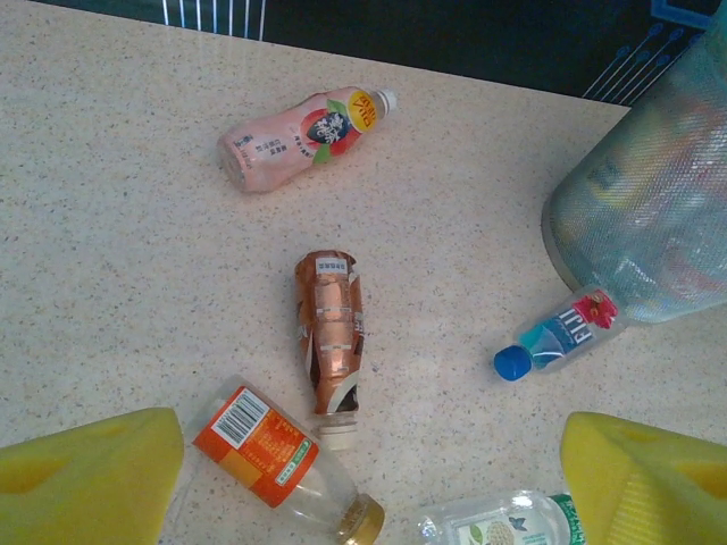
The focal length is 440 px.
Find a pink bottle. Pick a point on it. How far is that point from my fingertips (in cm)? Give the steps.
Where the fingertips would meet: pixel (369, 434), depth ≈ 9.3 cm
Pink bottle: pixel (264, 152), depth ≈ 42.1 cm
Forward = object depth − fingertip depth = 42.1 − 9.3 = 32.8 cm
Right of the fingertips ≈ -9.6 cm
Down from the fingertips ≈ -14.8 cm
Straight-line distance = √(forward² + right² + down²) = √(32.8² + (-9.6)² + (-14.8)²) = 37.2 cm
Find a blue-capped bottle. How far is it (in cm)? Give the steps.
Position in the image: (588, 318)
Edges: (544, 315), (570, 360)
Apparent span = √((570 − 544)² + (360 − 315)²) = 52 px
True span ≈ 4.8 cm
Distance from the camera = focal length × true span / apparent span = 440 × 4.8 / 52 = 40.6 cm
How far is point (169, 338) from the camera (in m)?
0.378
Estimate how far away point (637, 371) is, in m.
0.499
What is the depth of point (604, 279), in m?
0.482
